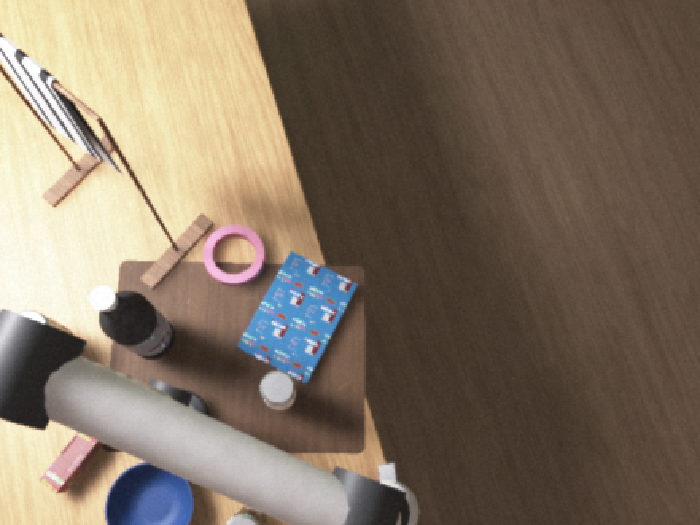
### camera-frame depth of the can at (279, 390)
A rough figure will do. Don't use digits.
ninety-five centimetres

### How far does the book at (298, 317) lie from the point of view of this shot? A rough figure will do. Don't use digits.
one hundred ten centimetres

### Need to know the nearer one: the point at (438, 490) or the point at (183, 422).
the point at (183, 422)

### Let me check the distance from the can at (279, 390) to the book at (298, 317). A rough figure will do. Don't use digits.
eighteen centimetres

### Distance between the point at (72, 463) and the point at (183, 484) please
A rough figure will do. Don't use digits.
seventeen centimetres

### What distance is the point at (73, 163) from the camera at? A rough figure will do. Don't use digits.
one hundred twelve centimetres

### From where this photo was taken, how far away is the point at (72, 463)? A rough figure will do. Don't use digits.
ninety-eight centimetres

